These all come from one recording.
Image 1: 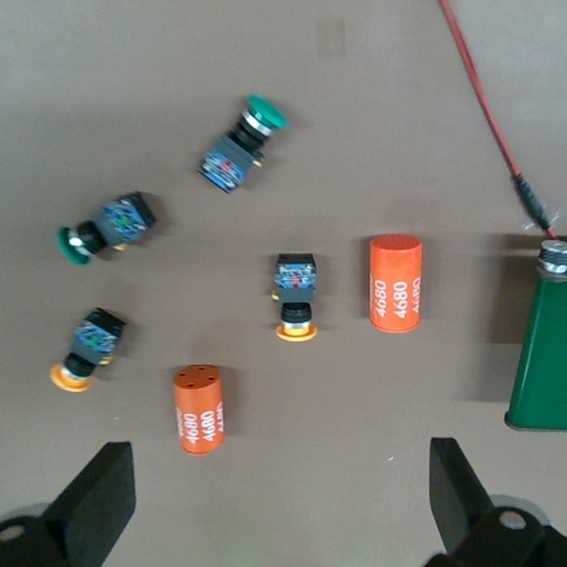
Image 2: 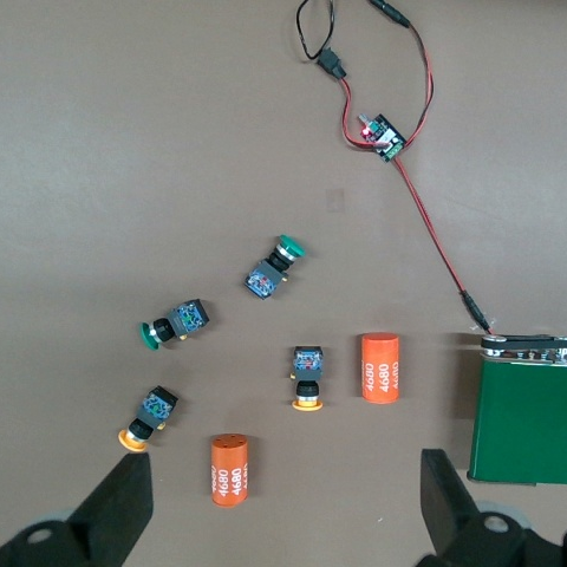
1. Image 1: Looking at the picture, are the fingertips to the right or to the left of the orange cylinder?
Left
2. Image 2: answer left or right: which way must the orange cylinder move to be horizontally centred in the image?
Left
